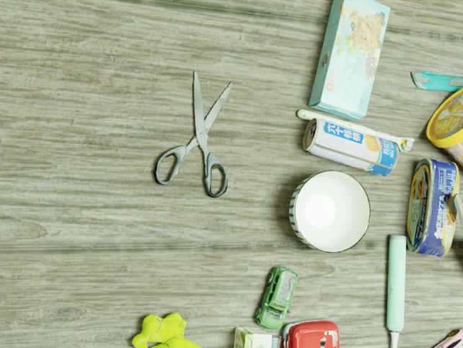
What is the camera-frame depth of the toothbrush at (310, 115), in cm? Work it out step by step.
Edge pixels: (296, 114), (412, 146)
True size parallel to the image plane ≈ 18.0 cm
Size in the image = sqrt((412 - 296)^2 + (146 - 114)^2) = 120 px
Focal length ≈ 660 px
Depth = focal length * true size / size in the image = 660 * 18.0 / 120 = 99.0 cm
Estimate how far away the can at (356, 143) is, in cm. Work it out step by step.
Edge pixels: (304, 132), (396, 162)
True size parallel to the image plane ≈ 14.3 cm
Size in the image = sqrt((396 - 304)^2 + (162 - 132)^2) = 97 px
Depth = focal length * true size / size in the image = 660 * 14.3 / 97 = 97.3 cm
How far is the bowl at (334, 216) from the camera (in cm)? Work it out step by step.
Edge pixels: (288, 210), (370, 210)
True size parallel to the image plane ≈ 11.8 cm
Size in the image = 370 - 288 = 82 px
Depth = focal length * true size / size in the image = 660 * 11.8 / 82 = 95.0 cm
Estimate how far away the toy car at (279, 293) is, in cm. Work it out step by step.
Edge pixels: (286, 267), (266, 328)
True size parallel to the image plane ≈ 9.2 cm
Size in the image = sqrt((286 - 266)^2 + (328 - 267)^2) = 64 px
Depth = focal length * true size / size in the image = 660 * 9.2 / 64 = 94.9 cm
